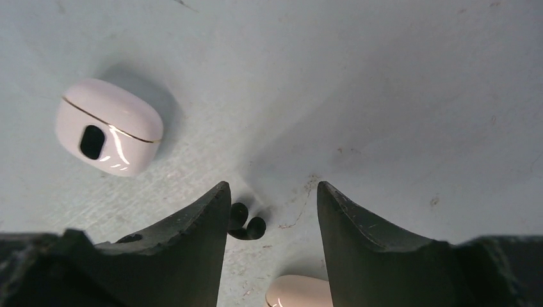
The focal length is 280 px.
How far ahead of the fingertips, in the direction they point, is the white case at (x=98, y=105)? (Unit: mm) Digits only.
Answer:
24
Does reaching the black earbud at (x=251, y=233) mean moving the hand left or right?
Answer:
left
For alignment with the white case at (x=98, y=105), what lateral step should the arm take? (Unit: mm) Digits only. Use signs: + is left.
Answer:
86
